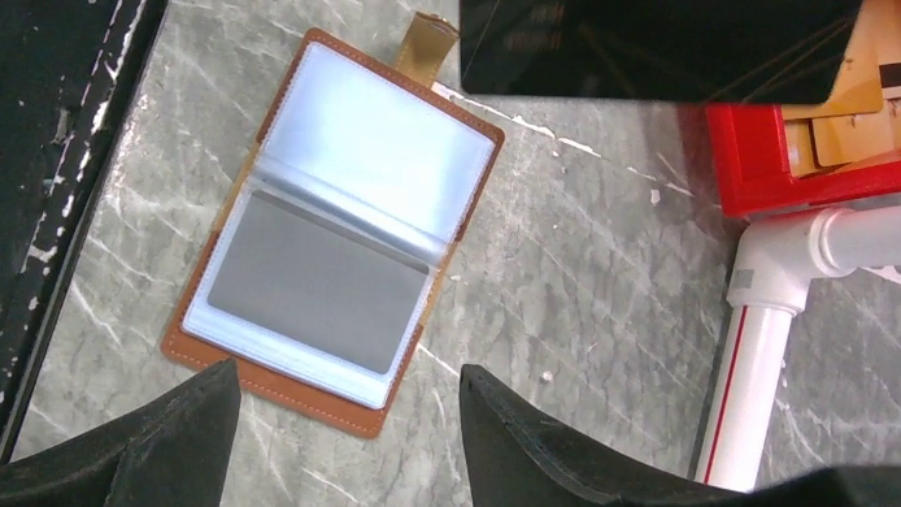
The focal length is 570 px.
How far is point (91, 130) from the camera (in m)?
0.24
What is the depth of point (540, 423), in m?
0.10
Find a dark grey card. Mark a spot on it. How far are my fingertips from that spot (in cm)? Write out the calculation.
Where the fingertips would meet: at (345, 379), depth: about 14.9 cm
Dark grey card: at (313, 281), depth: about 25.0 cm
Ahead = object depth - fingertip depth = 25.0 - 14.9 = 10.1 cm
Right of the fingertips: about -1.8 cm
Down from the fingertips: about -3.0 cm
Total distance = sqrt(ahead^2 + right^2 + down^2) = sqrt(10.1^2 + (-1.8)^2 + (-3.0)^2) = 10.7 cm
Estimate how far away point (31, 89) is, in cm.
23.3
